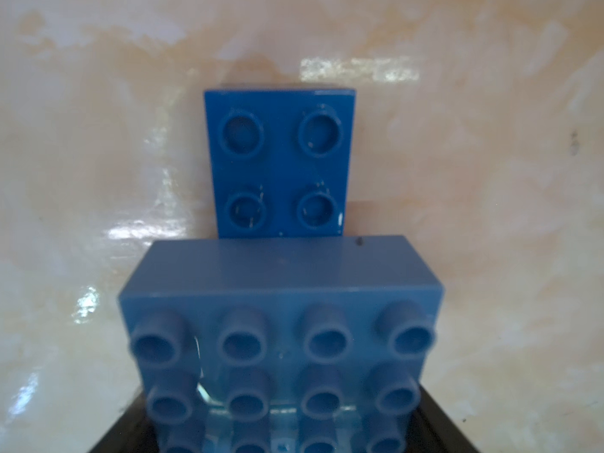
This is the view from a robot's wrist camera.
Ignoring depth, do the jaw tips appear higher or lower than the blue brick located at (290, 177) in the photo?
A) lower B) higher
A)
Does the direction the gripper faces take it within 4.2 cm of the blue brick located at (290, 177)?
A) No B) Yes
A)
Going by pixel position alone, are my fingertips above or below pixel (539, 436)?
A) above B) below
A)
